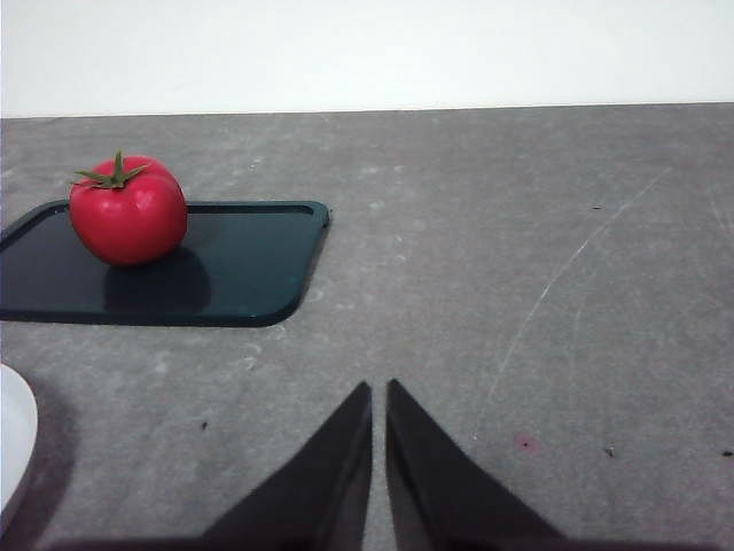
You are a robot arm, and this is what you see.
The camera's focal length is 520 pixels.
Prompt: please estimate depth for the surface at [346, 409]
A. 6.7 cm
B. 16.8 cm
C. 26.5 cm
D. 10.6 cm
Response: D

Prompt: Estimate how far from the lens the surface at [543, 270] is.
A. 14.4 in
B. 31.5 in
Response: A

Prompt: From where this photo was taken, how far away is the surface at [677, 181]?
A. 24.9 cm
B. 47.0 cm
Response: B

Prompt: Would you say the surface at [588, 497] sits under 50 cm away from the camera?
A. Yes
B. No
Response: A

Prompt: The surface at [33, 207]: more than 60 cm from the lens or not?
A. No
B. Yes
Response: A

